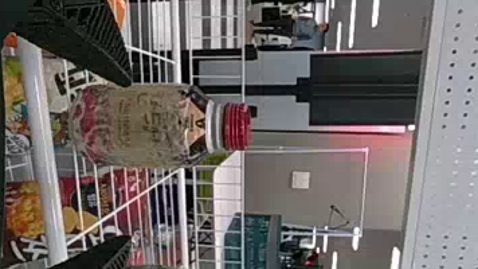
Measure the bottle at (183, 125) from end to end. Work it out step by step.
Real size ≈ 13.4 cm
Edge pixels: (69, 125), (249, 125)
Size in the image = 249 - 69 = 180 px
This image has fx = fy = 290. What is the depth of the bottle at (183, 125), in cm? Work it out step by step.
Depth = focal length × real size / size in the image = 290 × 13.4 / 180 = 21.6 cm
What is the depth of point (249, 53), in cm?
151.8
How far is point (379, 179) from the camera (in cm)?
202.9
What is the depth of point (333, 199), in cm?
210.5
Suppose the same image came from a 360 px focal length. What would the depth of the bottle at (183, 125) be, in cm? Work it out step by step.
Depth = focal length × real size / size in the image = 360 × 13.4 / 180 = 26.8 cm
